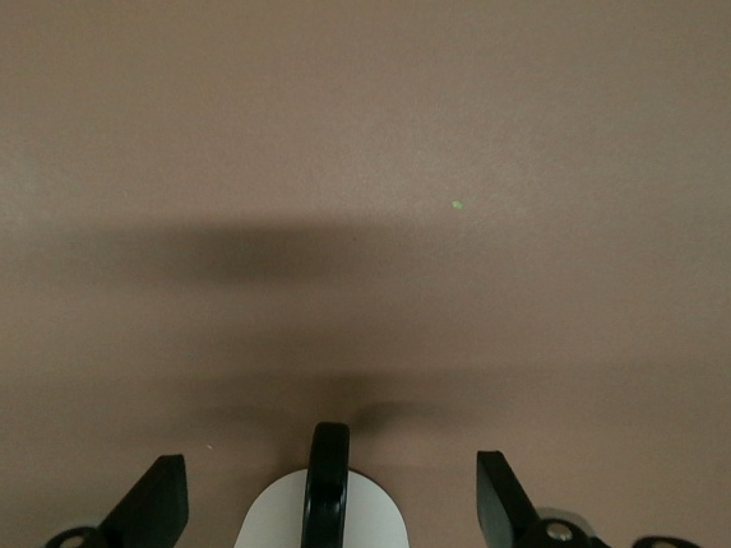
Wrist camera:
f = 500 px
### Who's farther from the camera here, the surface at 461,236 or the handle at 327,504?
the surface at 461,236

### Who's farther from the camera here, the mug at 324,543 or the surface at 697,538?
the surface at 697,538

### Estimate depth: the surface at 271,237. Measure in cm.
24.5 cm

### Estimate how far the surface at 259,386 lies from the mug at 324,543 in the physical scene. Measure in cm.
9.0 cm

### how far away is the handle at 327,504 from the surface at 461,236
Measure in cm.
13.7 cm

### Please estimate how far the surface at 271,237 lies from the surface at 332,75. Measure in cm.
8.3 cm

